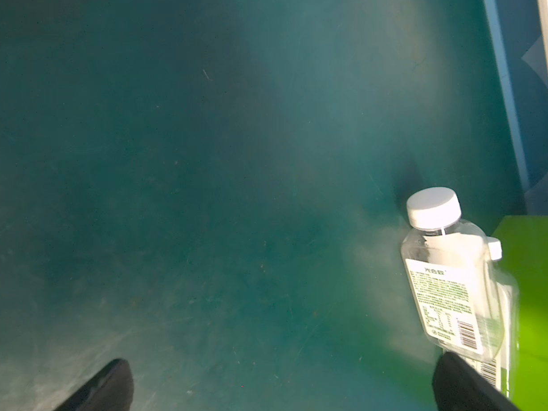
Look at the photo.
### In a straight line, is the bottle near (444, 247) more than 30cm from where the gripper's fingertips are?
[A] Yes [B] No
[B]

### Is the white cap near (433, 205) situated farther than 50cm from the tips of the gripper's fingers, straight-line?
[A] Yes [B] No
[B]

